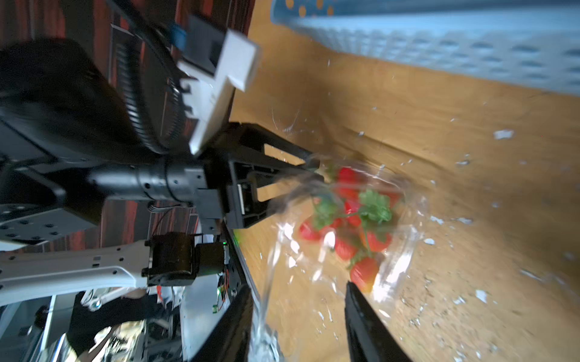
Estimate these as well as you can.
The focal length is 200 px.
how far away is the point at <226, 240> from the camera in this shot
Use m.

0.455

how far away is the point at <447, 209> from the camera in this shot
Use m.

0.138

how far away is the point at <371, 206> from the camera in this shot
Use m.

0.173

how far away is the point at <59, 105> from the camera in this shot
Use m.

0.125

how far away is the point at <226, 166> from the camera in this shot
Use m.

0.157

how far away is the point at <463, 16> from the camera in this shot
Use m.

0.071

